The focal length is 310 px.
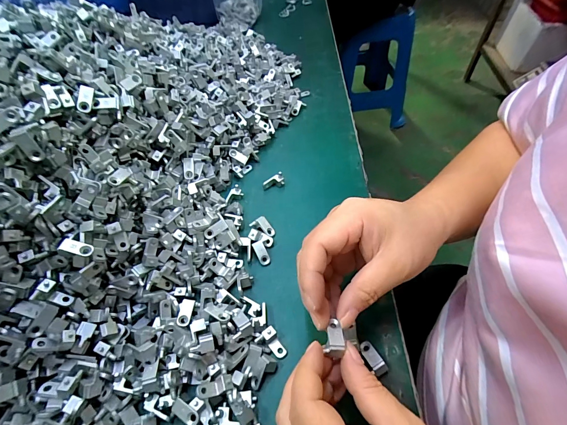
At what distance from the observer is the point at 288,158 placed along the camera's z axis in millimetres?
379

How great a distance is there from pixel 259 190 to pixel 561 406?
281 mm

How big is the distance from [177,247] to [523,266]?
26.0 cm

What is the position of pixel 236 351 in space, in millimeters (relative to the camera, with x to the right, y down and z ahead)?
(-36, 106, 232)

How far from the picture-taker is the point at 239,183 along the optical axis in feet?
1.155

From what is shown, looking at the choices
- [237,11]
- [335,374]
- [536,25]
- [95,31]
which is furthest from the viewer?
[536,25]

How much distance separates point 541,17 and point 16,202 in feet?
5.059

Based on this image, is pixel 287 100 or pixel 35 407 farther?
pixel 287 100

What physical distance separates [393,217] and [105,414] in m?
0.240

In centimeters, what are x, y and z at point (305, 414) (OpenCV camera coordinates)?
(1.1, 9.8, 14.9)

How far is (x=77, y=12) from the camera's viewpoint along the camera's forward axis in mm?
314

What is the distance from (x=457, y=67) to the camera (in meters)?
1.579

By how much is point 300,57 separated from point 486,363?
1.527 ft

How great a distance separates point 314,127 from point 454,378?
1.025 ft

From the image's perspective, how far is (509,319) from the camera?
18.8cm

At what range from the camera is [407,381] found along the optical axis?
0.737ft

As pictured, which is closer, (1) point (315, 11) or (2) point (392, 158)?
(1) point (315, 11)

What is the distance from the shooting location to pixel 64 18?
0.990 ft

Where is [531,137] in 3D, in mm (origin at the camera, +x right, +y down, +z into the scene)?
(202, -61, 250)

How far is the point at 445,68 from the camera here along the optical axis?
1584 millimetres

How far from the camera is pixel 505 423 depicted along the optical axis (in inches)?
7.04

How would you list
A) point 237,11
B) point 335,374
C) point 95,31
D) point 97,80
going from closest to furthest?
1. point 335,374
2. point 97,80
3. point 95,31
4. point 237,11

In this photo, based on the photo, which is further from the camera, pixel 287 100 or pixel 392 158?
pixel 392 158
